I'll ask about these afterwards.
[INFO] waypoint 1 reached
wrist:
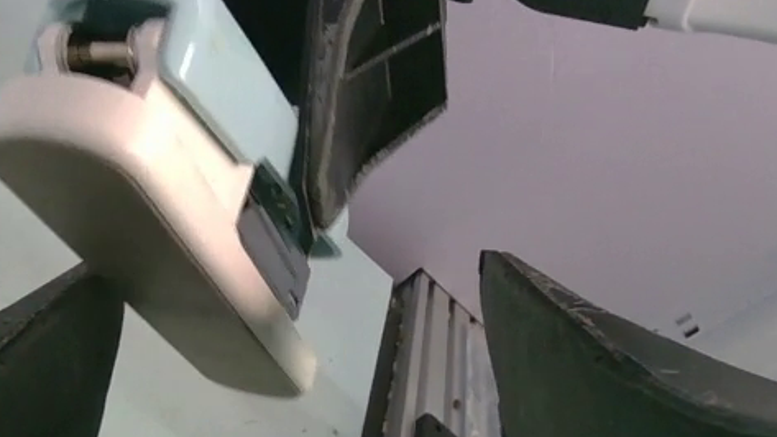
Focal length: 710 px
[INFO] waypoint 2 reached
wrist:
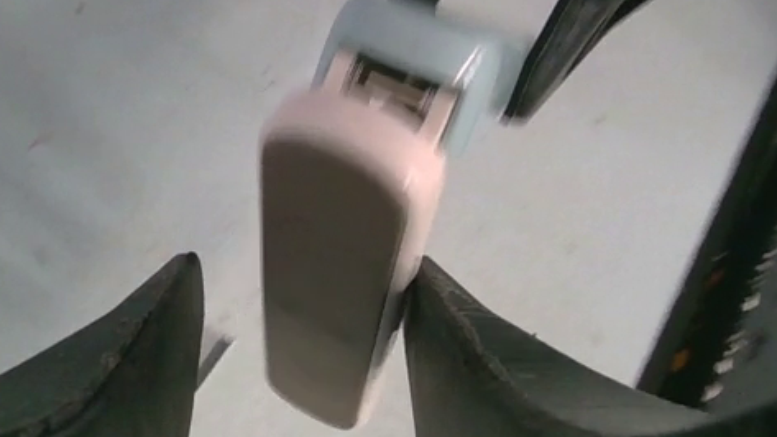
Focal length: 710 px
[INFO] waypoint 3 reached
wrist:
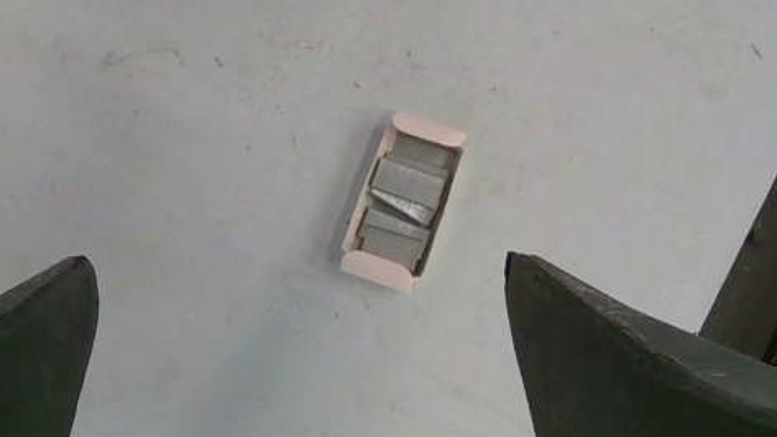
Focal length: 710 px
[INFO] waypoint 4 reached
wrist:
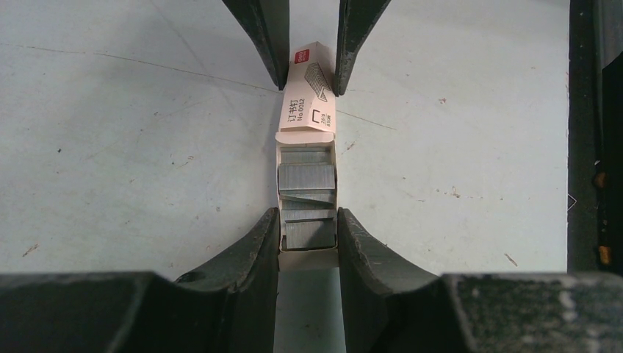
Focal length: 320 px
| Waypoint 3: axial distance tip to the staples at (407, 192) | 93 millimetres |
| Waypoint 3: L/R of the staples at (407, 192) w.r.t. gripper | right |
